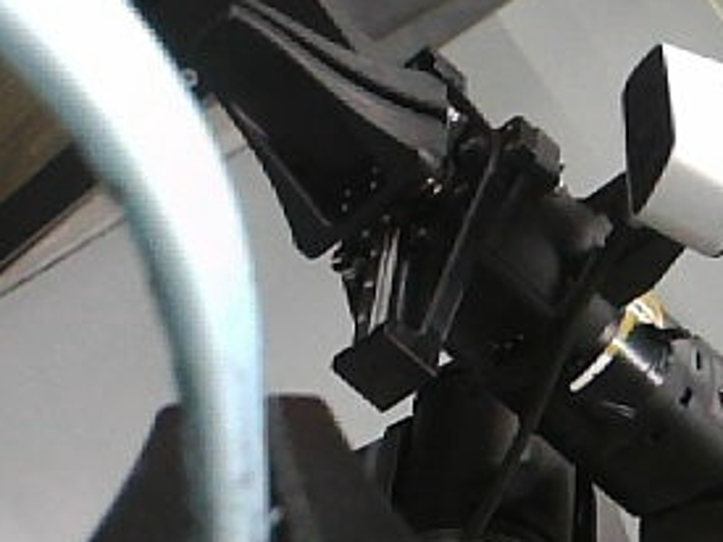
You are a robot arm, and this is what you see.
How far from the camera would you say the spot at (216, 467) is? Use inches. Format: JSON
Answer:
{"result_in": 4.0}
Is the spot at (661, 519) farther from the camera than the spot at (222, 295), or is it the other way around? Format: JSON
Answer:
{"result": "spot at (661, 519)"}
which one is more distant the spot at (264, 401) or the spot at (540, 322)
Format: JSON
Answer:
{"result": "spot at (540, 322)"}
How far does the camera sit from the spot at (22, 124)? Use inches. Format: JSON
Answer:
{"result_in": 42.2}
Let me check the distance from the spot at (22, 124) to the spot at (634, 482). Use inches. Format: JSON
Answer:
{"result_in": 30.0}
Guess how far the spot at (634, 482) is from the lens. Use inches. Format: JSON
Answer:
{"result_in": 17.0}
